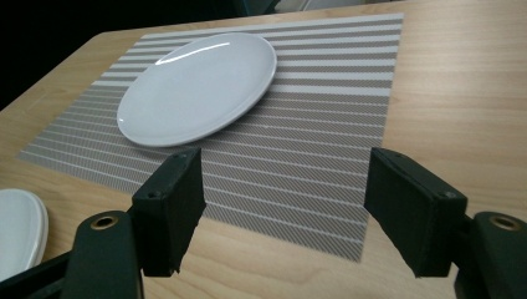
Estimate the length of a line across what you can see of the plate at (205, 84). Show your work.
True size ≈ 19.7 cm
Edges: (119, 128), (274, 51)
Size in the image = sqrt((274 - 119)^2 + (128 - 51)^2) = 173 px
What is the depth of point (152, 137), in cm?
28.3
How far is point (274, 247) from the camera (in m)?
0.188
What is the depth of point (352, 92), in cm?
26.0
